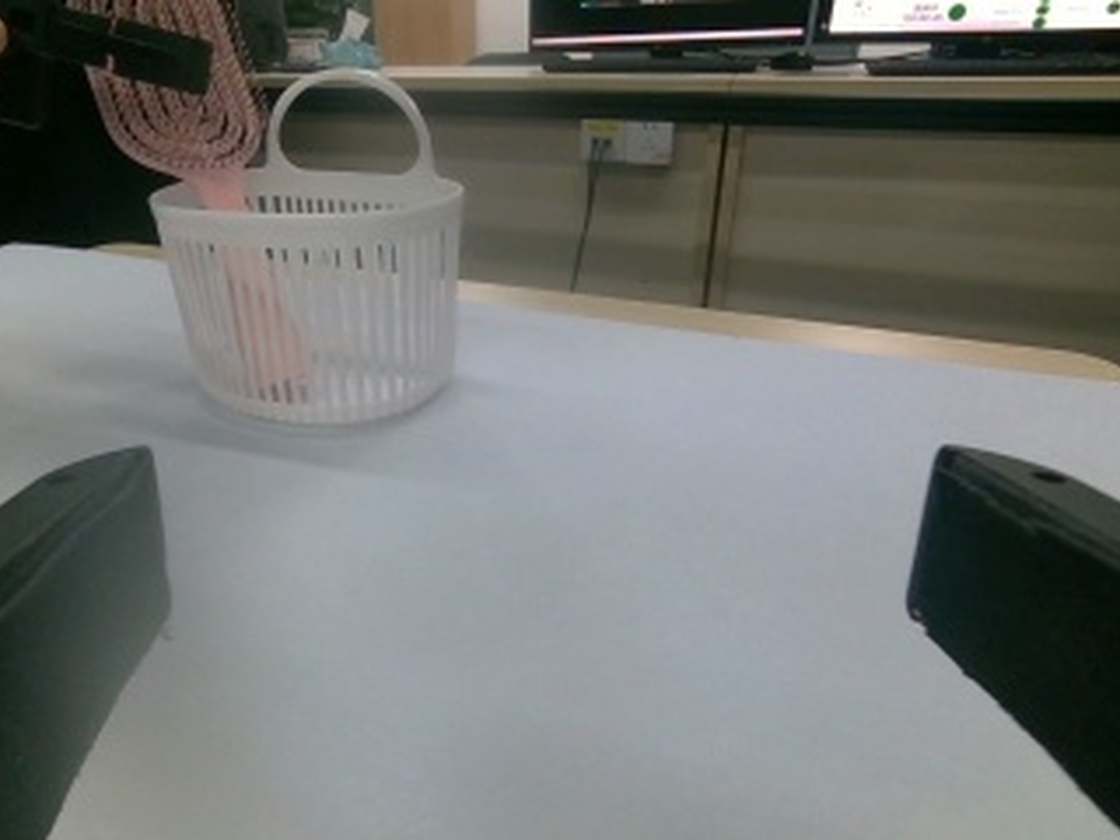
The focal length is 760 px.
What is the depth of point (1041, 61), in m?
1.285
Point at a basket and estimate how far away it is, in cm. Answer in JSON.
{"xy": [316, 274], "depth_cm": 30.0}
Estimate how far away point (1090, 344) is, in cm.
130.3
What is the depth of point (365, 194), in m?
0.367
